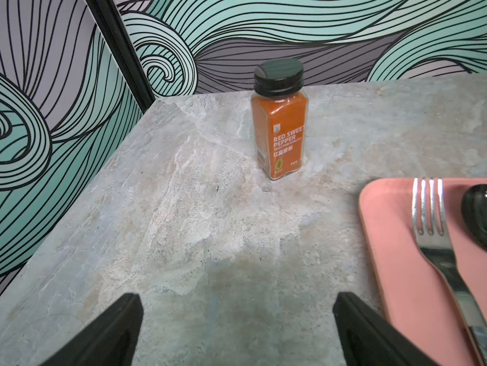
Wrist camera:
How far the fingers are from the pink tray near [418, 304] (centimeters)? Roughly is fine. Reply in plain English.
The pink tray near [418, 304] is located 13 centimetres from the end effector's fingertips.
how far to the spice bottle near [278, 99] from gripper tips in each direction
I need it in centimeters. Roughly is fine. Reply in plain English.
The displacement from the fingertips to the spice bottle near [278, 99] in the end-effector frame is 3 centimetres to the right, 7 centimetres up and 12 centimetres forward.
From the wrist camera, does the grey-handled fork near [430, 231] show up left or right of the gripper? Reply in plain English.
To grasp the grey-handled fork near [430, 231], the jaws have to slide right.
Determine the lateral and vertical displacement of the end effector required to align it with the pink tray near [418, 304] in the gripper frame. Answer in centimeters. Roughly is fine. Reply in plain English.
In the tool frame, pointing the fingers straight at the pink tray near [418, 304] calls for a shift of 12 centimetres to the right and 4 centimetres down.
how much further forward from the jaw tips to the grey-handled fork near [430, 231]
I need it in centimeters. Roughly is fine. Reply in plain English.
Only counting the approach direction, the grey-handled fork near [430, 231] is forward of the fingertip plane by 7 centimetres.
